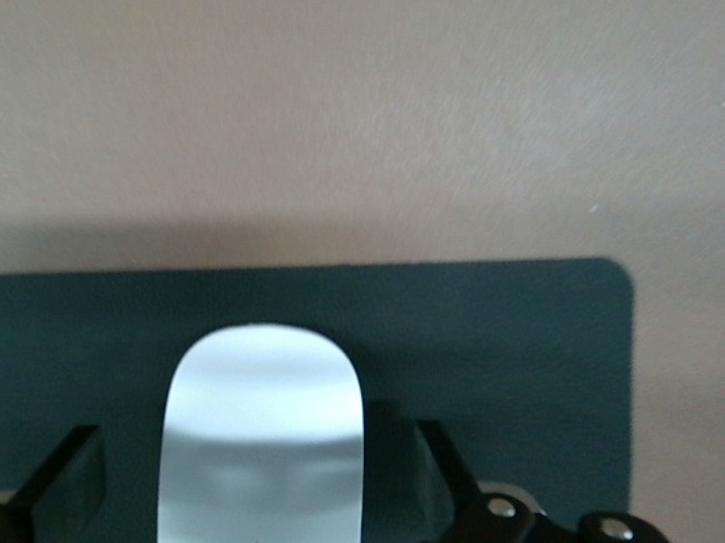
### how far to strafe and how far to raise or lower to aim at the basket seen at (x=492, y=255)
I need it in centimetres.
I can't find the basket in this picture.

